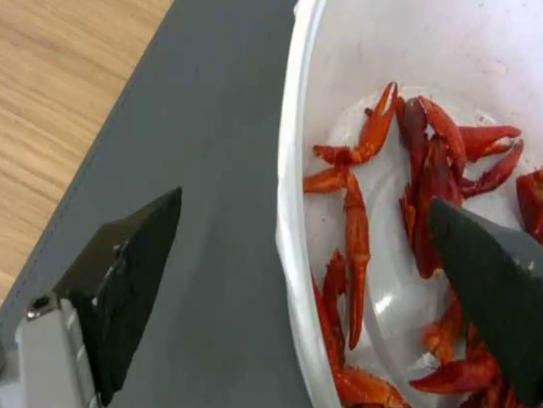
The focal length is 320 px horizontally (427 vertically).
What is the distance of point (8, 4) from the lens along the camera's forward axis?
0.205 metres

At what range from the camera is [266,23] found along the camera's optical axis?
0.234 m

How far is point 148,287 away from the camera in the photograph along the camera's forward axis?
0.336 ft

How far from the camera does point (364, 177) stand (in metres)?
0.192

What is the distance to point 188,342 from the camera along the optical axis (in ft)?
0.548

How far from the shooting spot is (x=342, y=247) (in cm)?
17.6

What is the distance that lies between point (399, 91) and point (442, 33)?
0.034 metres

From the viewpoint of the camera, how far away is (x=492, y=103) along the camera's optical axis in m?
0.205

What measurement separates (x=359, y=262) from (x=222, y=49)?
5.55 inches

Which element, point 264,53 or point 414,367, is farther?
point 264,53

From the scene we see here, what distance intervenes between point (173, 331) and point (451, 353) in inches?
5.65

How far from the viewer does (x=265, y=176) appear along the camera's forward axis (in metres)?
0.199

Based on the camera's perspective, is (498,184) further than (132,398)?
Yes

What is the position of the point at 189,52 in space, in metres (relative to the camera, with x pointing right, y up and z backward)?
(-0.055, 0.076, -0.217)

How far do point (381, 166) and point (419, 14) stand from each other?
0.223ft

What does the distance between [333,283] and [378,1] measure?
0.367 feet

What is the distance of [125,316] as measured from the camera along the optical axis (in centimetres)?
8.9

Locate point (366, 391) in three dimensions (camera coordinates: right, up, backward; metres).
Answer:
(0.042, -0.061, -0.138)

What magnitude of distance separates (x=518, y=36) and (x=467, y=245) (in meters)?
0.142

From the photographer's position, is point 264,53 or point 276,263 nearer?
point 276,263

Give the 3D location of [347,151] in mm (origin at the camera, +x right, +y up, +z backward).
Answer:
(44, 22, -184)
